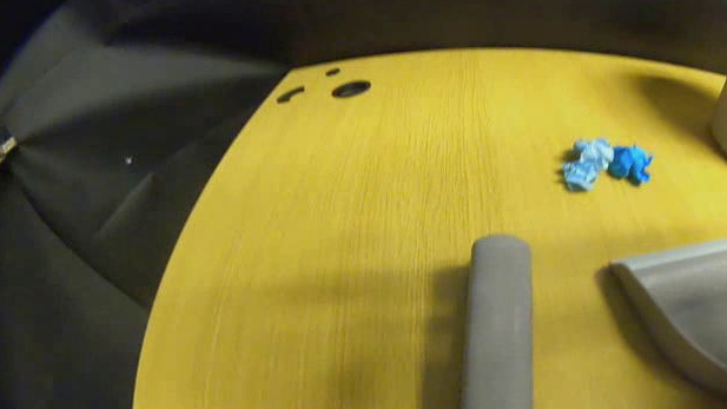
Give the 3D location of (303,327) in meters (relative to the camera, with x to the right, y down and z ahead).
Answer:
(-0.046, 0.092, 0.250)

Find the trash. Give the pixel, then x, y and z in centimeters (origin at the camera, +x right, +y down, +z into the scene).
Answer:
(602, 159), at (20.3, -5.5, 28.3)

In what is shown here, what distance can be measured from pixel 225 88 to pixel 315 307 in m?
0.49

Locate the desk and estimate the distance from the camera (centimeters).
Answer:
(317, 242), 30.6 centimeters

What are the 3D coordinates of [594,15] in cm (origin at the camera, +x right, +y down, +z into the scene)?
(30.4, -36.2, 44.5)

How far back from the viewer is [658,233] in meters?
0.23

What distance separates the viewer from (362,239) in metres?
0.30

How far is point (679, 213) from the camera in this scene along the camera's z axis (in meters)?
0.24

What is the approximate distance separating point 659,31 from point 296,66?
0.60 m

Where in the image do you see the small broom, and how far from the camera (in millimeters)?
(496, 348), 154 millimeters

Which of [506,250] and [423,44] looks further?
[423,44]

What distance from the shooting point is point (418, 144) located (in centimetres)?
37.6

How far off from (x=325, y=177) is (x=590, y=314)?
27.1 cm

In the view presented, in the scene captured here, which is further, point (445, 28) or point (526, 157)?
point (445, 28)

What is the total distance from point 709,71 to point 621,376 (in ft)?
2.26

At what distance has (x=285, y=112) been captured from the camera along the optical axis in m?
0.50

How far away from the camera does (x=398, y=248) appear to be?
0.921 feet

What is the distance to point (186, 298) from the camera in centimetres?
30.0

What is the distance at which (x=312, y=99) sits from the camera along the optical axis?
51.4cm
